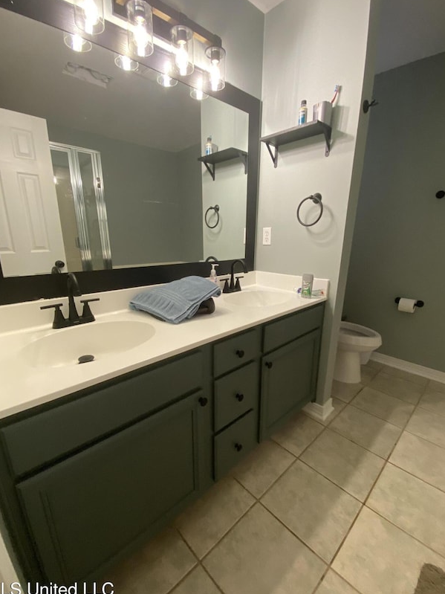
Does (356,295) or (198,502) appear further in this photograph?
(356,295)

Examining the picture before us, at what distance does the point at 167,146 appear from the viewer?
1363mm

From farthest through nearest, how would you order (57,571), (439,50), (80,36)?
(439,50) → (80,36) → (57,571)

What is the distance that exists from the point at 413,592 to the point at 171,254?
65.6 inches

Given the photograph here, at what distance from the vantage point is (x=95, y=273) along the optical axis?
46.1 inches

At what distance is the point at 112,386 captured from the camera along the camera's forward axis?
70 centimetres

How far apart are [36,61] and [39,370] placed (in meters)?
1.14

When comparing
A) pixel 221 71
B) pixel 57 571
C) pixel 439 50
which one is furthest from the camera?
pixel 439 50

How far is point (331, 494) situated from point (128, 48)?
224 centimetres

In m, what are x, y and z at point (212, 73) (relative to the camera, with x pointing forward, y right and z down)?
(1.39, -0.05, -1.20)

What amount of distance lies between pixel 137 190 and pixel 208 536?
5.15ft

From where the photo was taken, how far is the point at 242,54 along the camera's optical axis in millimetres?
1528

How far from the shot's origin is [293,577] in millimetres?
901

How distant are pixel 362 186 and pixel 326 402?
190 cm

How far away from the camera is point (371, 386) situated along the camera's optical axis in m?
2.04

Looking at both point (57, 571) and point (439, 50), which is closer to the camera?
point (57, 571)

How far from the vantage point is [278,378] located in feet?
4.33

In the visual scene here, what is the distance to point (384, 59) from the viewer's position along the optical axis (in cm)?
197

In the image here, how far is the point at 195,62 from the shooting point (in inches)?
53.7

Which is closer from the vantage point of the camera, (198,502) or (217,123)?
(198,502)

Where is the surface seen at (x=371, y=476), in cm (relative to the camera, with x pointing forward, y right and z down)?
(129, 76, 92)

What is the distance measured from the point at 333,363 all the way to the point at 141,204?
1.52m

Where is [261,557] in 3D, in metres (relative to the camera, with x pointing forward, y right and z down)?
(0.96, 0.15, 1.00)
